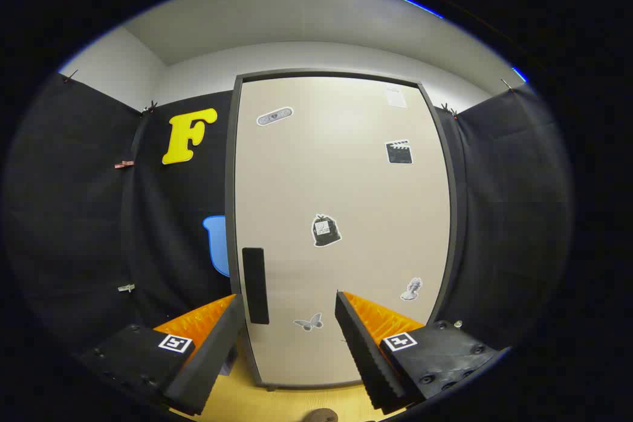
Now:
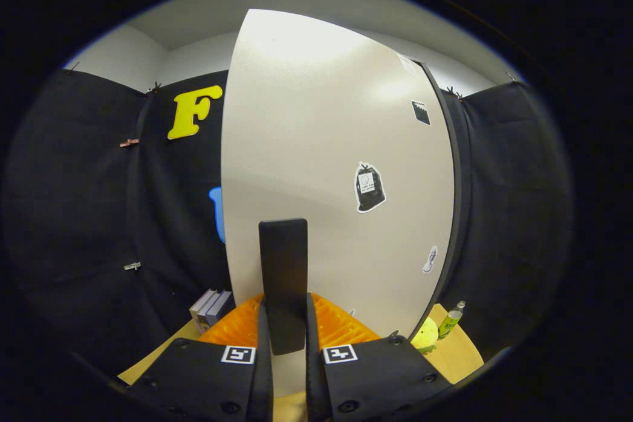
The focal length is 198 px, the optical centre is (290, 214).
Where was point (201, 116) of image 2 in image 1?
[195, 141]
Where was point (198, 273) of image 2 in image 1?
[191, 298]
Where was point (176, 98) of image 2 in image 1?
[172, 120]
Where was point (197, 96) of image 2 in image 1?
[192, 119]
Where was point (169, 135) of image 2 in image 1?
[164, 160]
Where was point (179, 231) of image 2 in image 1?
[173, 257]
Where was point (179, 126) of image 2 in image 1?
[173, 151]
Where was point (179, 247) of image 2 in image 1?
[173, 272]
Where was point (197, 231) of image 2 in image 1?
[190, 257]
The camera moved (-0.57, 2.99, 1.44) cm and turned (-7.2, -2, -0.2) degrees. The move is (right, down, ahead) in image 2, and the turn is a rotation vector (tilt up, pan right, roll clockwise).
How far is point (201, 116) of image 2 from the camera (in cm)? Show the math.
In image 1: (195, 141)
Lens distortion: too large to triangulate
Estimated depth ≈ 68.7 cm
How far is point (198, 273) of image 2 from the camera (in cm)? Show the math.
In image 1: (191, 298)
Lens distortion: too large to triangulate
Estimated depth ≈ 73.0 cm
